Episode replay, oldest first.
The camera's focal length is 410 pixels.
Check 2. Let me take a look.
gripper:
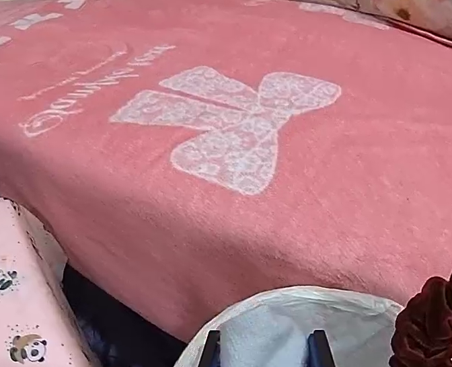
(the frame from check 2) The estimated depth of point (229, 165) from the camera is 411 mm.
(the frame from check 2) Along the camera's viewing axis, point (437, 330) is 128 mm out.
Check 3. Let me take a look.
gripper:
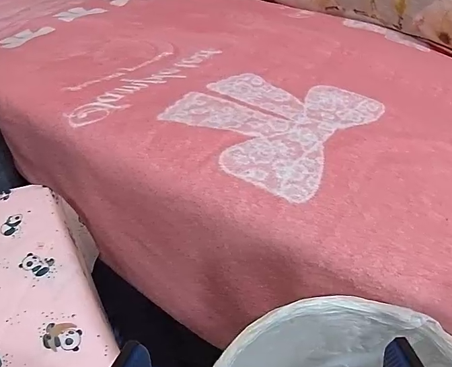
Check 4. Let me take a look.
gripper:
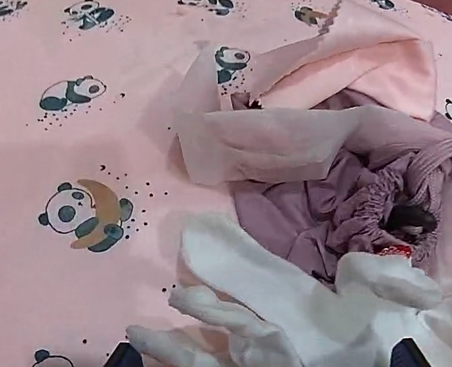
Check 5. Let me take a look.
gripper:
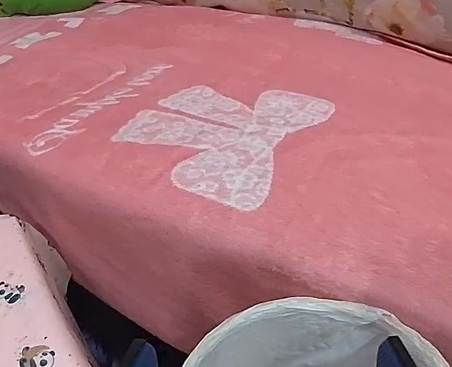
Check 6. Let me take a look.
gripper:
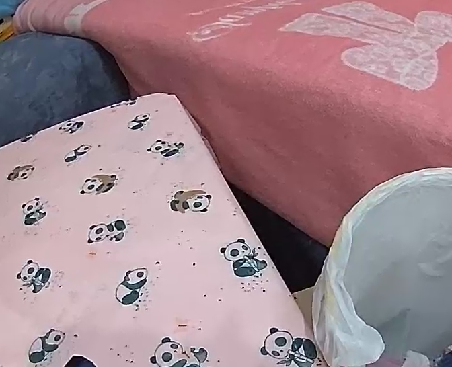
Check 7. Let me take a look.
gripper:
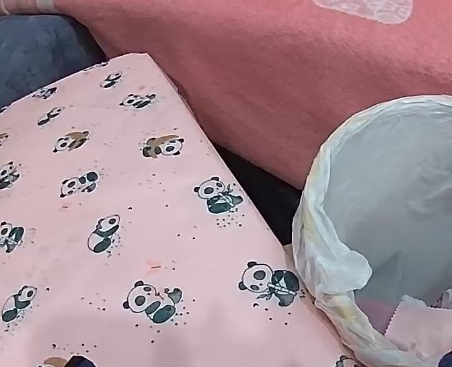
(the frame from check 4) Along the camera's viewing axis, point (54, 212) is 153 mm out.
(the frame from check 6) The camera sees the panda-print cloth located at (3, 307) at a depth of 293 mm.
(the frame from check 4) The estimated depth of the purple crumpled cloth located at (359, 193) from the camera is 137 mm.
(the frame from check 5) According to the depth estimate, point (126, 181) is 434 mm from the camera.
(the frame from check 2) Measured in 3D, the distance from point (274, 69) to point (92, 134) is 283 mm.
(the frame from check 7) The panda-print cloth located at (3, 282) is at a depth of 269 mm.
